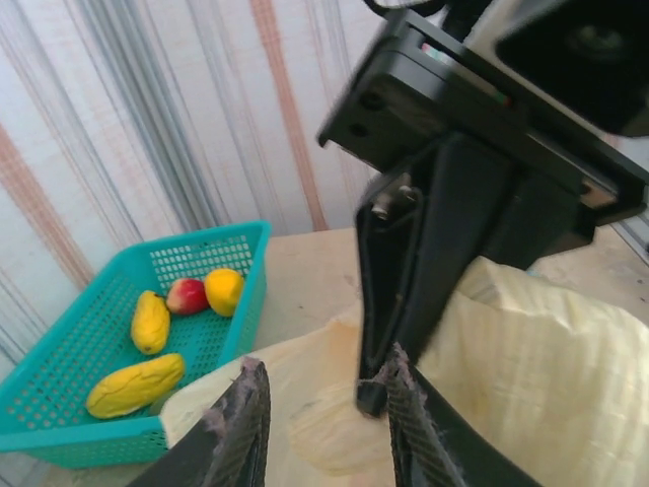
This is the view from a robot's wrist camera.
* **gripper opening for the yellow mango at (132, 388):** 2.0 in
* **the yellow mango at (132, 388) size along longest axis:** 4.9 in
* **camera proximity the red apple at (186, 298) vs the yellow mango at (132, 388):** the yellow mango
